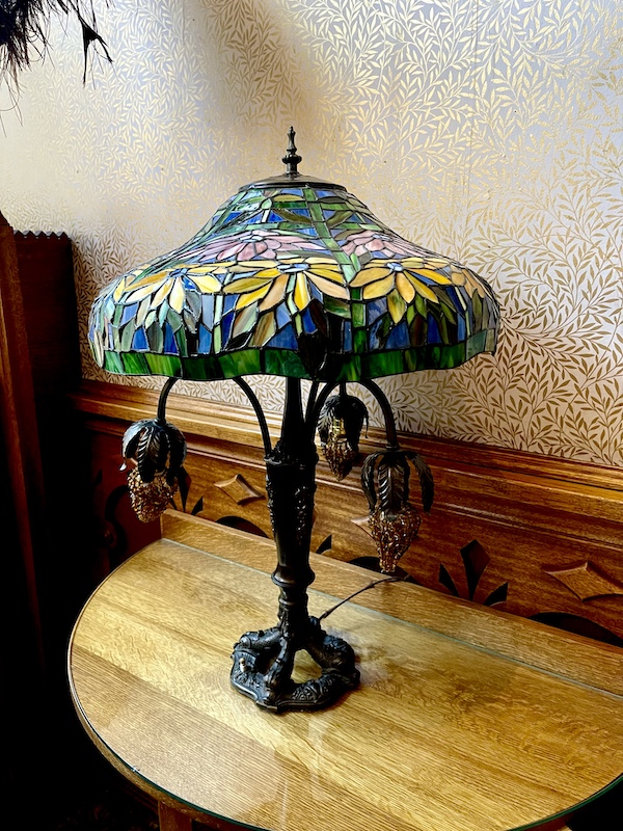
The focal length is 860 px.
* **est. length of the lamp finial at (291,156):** 5.7 centimetres
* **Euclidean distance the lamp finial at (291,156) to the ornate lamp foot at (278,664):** 63.0 centimetres
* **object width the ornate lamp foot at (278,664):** 16.4 centimetres
